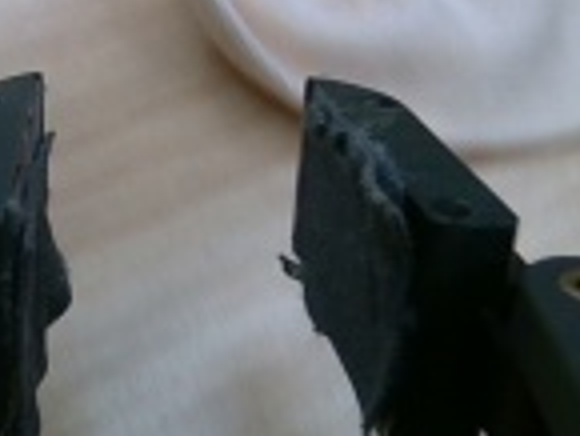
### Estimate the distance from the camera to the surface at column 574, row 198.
It's roughly 15.6 cm from the lens.

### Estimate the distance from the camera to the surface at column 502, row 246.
It's roughly 7.8 cm from the lens.

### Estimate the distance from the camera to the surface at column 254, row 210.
It's roughly 14.3 cm from the lens.

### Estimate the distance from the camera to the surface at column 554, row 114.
It's roughly 16.6 cm from the lens.

